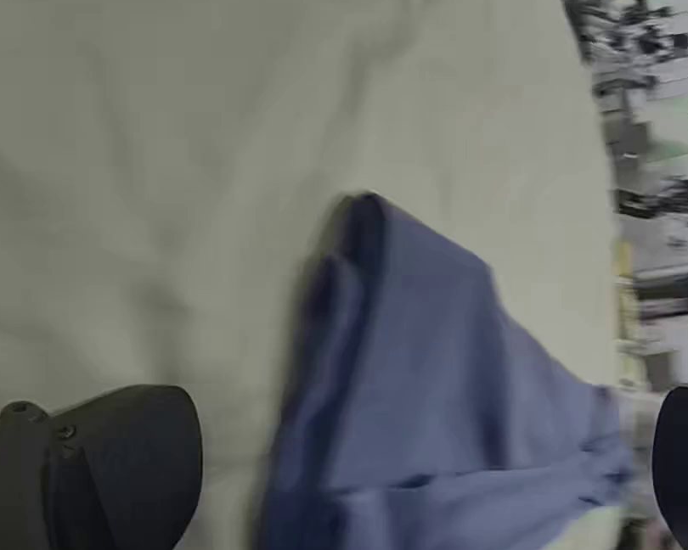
1. camera to the point at (559, 75) distance pls
Measure in cm. Roughly is fine.
66 centimetres
2. how far between the point at (601, 289) and the point at (559, 75)
Measure in cm. Roughly is fine.
41 centimetres
3. For this image, is the camera closer to the point at (616, 68) or not, when compared with the point at (608, 311)? Yes or no?
no
4. between the point at (572, 217) and the point at (590, 154) which is further from camera
the point at (590, 154)
5. Which is farther from the spot the photo was taken from, the point at (651, 232) or the point at (601, 289)?
the point at (651, 232)
